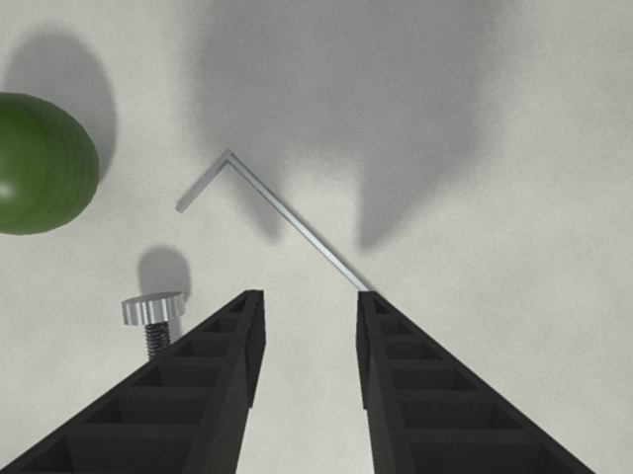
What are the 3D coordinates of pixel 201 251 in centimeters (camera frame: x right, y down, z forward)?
(-4.0, 0.5, 14.4)

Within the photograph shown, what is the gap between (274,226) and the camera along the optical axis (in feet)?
0.462

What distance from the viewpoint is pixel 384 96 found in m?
0.134

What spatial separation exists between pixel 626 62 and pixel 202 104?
13.4cm

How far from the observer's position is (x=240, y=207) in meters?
0.142

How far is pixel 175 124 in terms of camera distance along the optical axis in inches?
5.63

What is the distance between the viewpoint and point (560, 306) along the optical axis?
5.17 inches

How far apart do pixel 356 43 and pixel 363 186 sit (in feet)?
0.151

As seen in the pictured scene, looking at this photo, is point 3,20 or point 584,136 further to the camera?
point 3,20

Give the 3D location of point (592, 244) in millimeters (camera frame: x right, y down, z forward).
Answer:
(86, 2, 129)

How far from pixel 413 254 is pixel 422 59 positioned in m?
0.062

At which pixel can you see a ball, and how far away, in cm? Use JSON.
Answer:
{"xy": [43, 166], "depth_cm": 11.3}

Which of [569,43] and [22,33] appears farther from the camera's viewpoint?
[22,33]

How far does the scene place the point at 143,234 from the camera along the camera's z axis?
0.146 metres

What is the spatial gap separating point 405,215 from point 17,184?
112 mm

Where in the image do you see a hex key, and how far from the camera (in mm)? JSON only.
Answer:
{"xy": [277, 205], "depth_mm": 137}

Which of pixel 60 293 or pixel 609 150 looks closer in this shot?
pixel 609 150

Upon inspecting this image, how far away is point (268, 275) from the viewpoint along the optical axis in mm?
142

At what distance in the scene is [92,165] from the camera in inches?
5.04

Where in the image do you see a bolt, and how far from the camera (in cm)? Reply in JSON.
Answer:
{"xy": [152, 314], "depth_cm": 12.8}
